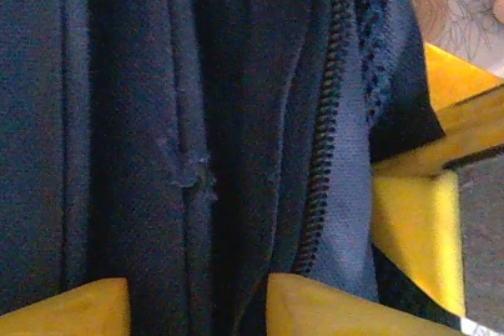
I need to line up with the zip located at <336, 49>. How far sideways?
1.0 inches to the right

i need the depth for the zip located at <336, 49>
About 3.4 inches

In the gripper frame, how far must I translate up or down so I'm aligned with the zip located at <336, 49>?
1.8 inches up

